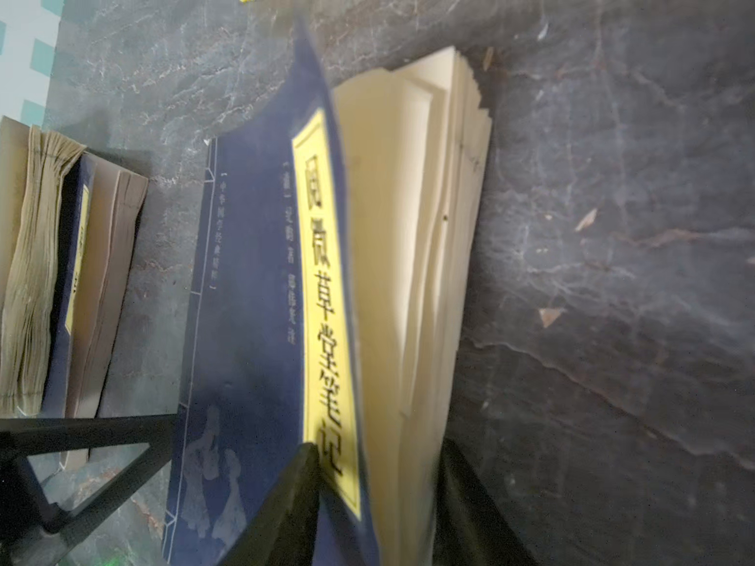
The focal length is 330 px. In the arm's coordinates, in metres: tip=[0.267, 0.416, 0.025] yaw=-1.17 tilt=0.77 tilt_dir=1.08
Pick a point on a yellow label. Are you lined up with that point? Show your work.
Yellow label: pixel (86, 195)
Going straight down, the gripper lands at: (375, 465)
Error right in the picture ≈ -0.197 m
Error up in the picture ≈ 0.109 m
Picture right, in the arm's axes = (cos(yaw), sin(yaw)) = (cos(-1.17), sin(-1.17)) = (0.390, -0.921)
Picture up, in the arm's axes = (-sin(yaw), cos(yaw)) = (0.921, 0.390)
Move = error right · picture right + error up · picture up = -0.197 · (0.390, -0.921) + 0.109 · (0.921, 0.390) = (0.024, 0.224) m
Target = tip + move = (0.267, 0.416) + (0.024, 0.224) = (0.291, 0.640) m
Length of the move = √(0.024² + 0.224²) = 0.225 m
Lined up (within 0.02 m)? 0.225 ≥ 0.02, so no
